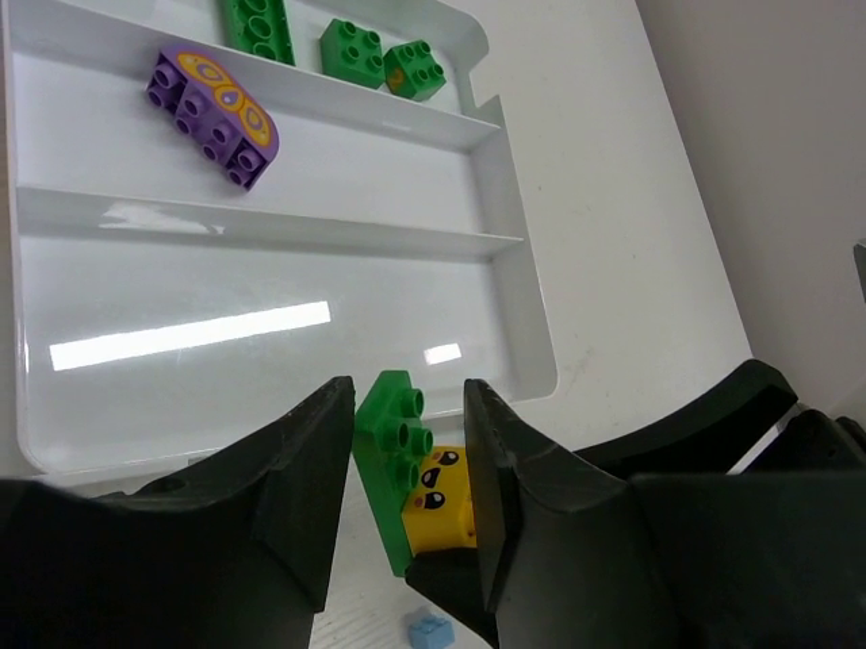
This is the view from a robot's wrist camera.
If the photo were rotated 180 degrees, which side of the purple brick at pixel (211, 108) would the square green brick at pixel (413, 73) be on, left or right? Left
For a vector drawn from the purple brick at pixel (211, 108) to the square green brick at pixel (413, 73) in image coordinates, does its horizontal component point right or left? Right
